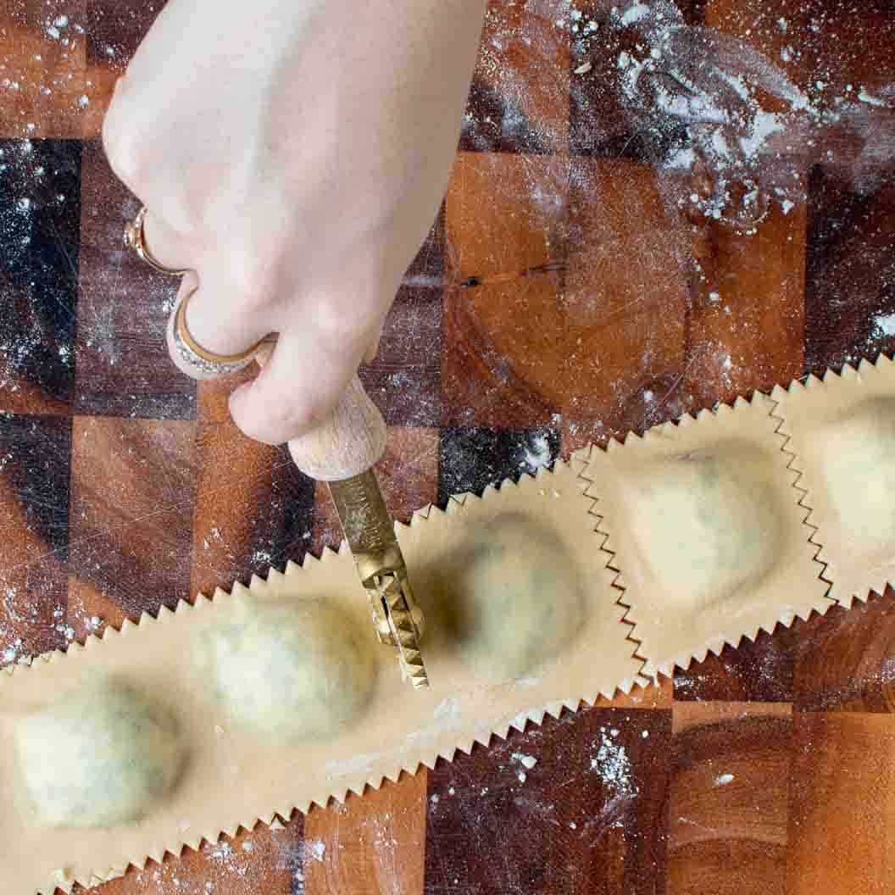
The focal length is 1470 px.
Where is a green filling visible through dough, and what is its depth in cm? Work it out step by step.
Position in the image: (98, 757)
Edge pixels: (25, 779), (178, 734)
Span in pixels = √((178 - 25)² + (779 - 734)²) = 159 px
Actual span ≈ 4.0 cm
Depth = focal length × actual span / span in pixels = 1470 × 4.0 / 159 = 37.0 cm
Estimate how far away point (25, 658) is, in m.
0.375
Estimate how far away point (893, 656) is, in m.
0.381
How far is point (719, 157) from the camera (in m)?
0.377
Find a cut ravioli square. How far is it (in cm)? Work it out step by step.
Position in the image: (706, 532)
Edge pixels: (692, 418), (720, 650)
Span in pixels = √((720 - 692)² + (650 - 418)²) = 234 px
Actual span ≈ 6.0 cm
Depth = focal length × actual span / span in pixels = 1470 × 6.0 / 234 = 37.7 cm
